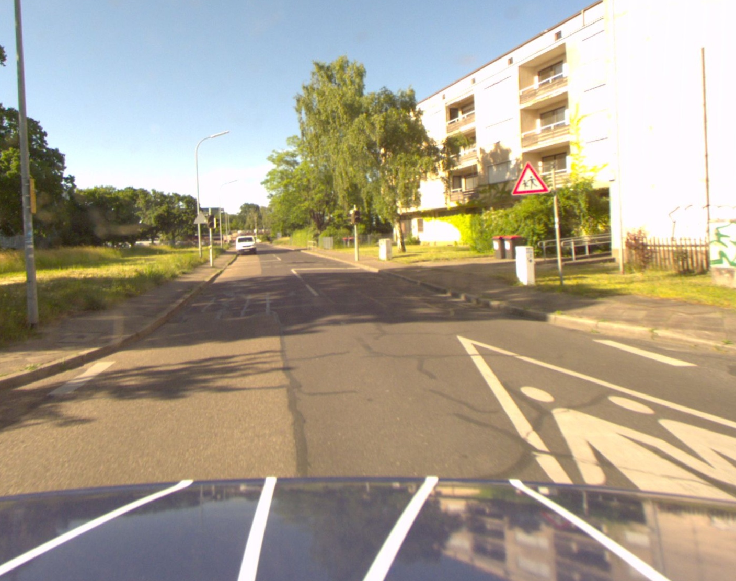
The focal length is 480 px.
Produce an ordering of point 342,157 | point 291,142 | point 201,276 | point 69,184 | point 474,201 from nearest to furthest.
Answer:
point 201,276
point 342,157
point 474,201
point 69,184
point 291,142

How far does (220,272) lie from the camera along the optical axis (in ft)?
72.9

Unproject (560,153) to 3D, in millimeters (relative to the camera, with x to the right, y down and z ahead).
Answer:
(11368, -8541, 31558)

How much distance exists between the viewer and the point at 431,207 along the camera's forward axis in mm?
43092

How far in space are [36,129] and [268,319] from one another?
157 feet

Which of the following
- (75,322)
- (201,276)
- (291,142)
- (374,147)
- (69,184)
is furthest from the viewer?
(291,142)

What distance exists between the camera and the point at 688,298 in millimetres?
10875

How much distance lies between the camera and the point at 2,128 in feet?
126

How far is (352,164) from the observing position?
89.0 ft

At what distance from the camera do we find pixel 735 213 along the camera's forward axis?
1544cm

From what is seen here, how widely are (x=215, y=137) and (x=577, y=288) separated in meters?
25.6

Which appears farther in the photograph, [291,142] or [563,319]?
[291,142]

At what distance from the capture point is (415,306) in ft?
38.1

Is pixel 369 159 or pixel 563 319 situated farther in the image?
pixel 369 159

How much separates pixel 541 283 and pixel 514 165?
21.7 metres

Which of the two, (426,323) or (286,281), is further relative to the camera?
(286,281)

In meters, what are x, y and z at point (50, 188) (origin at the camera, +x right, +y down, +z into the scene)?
(-29.29, -9.21, 38.42)

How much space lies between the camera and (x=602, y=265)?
1874 cm

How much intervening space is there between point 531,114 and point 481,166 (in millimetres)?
5062

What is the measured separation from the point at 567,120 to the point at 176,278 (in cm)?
2499

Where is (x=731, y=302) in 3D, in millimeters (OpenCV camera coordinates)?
(6363, 126, 10239)

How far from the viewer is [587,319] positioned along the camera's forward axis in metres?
9.41

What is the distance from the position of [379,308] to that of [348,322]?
209 centimetres
